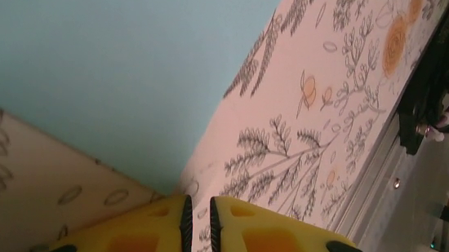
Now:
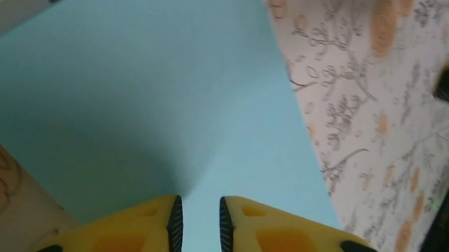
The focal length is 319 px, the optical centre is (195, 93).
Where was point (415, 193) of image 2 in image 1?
out of view
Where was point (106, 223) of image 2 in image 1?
on the gripper
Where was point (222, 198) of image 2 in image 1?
on the gripper
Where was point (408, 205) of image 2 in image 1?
out of view
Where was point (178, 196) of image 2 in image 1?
on the gripper
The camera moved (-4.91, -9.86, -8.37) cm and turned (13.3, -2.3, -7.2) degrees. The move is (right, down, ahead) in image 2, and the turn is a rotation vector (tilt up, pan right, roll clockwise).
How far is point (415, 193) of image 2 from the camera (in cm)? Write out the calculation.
Match in image 1: out of view, so can't triangulate
Depth ≈ 28.7 cm
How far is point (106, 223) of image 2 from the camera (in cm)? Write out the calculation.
Match in image 1: it moves with the camera, so can't triangulate
Depth ≈ 7.3 cm
